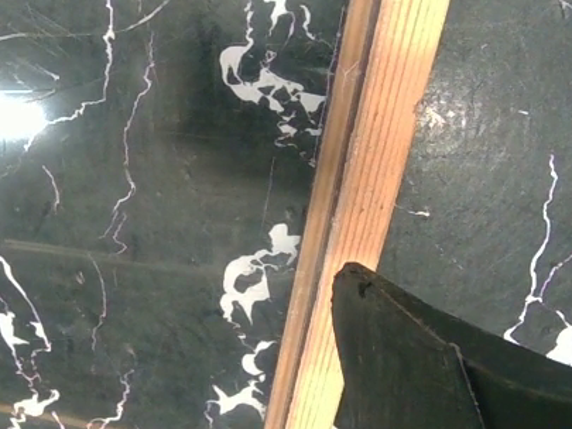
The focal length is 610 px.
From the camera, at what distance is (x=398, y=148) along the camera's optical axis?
178mm

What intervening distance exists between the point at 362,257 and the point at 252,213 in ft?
0.118

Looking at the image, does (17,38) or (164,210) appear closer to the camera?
(17,38)

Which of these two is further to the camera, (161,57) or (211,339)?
(211,339)

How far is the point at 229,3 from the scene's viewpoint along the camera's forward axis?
0.531 ft

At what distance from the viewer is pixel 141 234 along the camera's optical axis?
0.196 m

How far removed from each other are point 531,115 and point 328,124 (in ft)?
0.177

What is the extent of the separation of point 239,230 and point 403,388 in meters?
0.097

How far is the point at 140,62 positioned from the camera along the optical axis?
16.9 cm

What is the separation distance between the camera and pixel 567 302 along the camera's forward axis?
206 millimetres

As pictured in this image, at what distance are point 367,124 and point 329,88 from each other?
0.015 metres

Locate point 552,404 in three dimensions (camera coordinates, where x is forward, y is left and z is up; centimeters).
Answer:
(6.7, -2.7, -1.9)

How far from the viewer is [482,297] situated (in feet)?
0.674

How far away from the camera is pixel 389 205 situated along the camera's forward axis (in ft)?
0.611

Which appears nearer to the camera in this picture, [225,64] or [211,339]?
[225,64]

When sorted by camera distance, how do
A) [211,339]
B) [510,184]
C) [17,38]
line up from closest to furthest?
[17,38] < [510,184] < [211,339]

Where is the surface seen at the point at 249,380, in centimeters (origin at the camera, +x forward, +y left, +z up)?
(22.5, 1.4, -6.0)

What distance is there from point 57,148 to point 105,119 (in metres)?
0.019

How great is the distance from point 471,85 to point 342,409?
124 mm

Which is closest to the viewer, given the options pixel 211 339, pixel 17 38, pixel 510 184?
pixel 17 38

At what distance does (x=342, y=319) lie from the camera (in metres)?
0.145

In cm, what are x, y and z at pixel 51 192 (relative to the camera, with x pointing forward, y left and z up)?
(18.9, 7.6, 0.7)

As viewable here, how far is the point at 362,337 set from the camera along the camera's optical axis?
129 mm
